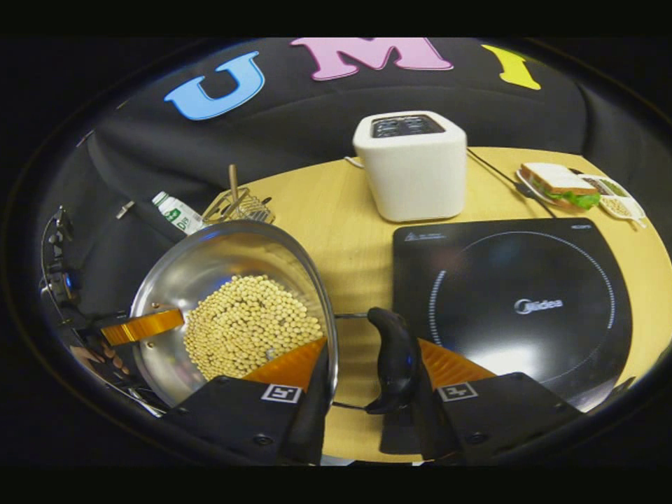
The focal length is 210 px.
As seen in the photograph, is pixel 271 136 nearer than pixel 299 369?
No

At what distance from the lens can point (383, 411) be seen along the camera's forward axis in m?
0.079

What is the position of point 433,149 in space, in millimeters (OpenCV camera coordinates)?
(92, -121, 172)

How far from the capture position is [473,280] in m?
0.166

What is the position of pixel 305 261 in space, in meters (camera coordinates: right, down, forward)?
(-0.020, 0.007, 0.137)

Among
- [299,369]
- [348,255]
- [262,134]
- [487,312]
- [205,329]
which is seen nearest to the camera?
[299,369]

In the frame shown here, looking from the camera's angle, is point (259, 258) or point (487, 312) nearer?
point (487, 312)

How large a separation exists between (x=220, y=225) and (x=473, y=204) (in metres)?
0.339

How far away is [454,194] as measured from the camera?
0.230 meters

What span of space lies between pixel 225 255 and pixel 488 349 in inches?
11.05

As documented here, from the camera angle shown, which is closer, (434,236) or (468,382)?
(468,382)

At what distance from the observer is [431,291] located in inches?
6.96

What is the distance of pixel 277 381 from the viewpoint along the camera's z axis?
78mm

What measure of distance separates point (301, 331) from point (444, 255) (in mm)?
163

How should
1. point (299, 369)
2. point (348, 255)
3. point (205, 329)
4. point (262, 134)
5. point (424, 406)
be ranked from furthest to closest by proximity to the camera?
point (262, 134), point (348, 255), point (205, 329), point (299, 369), point (424, 406)

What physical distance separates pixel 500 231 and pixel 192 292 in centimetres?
38.3

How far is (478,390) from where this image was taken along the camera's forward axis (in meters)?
0.048

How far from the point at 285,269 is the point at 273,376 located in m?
0.123

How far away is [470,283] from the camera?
0.165 meters

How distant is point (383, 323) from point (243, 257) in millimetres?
166

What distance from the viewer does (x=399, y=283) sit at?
196 millimetres

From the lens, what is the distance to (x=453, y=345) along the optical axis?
13.7 centimetres

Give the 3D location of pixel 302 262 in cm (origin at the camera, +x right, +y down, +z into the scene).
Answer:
(-2.3, 0.7, 14.1)
